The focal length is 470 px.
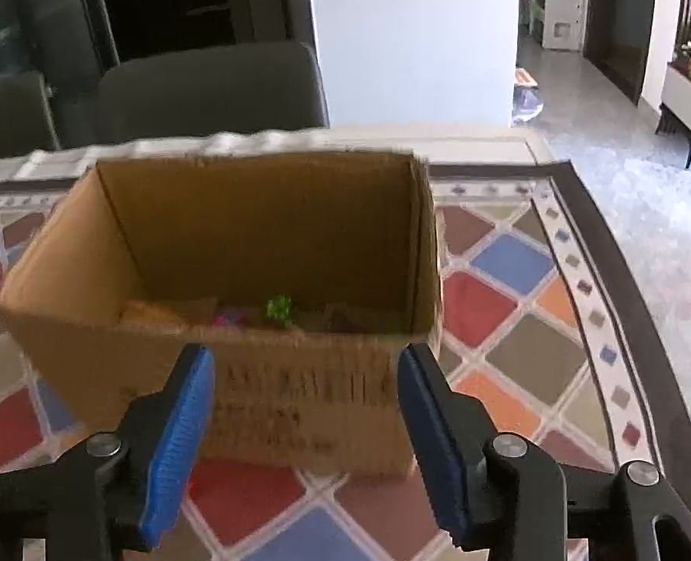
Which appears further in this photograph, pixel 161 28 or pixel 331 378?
pixel 161 28

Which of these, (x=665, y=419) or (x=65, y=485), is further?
(x=665, y=419)

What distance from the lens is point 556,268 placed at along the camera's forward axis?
41.4 cm

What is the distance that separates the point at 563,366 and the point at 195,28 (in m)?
3.355

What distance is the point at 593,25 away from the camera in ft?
8.753

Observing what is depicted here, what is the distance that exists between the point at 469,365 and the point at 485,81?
1203mm

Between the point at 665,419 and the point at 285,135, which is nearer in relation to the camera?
the point at 665,419

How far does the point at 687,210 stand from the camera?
158.9cm

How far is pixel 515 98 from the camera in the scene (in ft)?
5.647

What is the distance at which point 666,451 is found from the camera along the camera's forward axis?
0.891ft

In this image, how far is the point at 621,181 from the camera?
5.733ft

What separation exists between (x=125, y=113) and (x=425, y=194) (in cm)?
59.7

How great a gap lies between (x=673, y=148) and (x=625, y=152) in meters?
0.356

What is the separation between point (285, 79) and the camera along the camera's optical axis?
634 millimetres

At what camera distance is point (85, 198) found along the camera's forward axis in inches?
11.55

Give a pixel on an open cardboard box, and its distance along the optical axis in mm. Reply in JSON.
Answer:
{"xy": [299, 405], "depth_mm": 221}

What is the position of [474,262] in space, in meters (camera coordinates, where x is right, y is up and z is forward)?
(0.119, 0.015, 0.427)

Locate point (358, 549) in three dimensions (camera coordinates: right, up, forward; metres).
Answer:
(0.011, -0.164, 0.256)
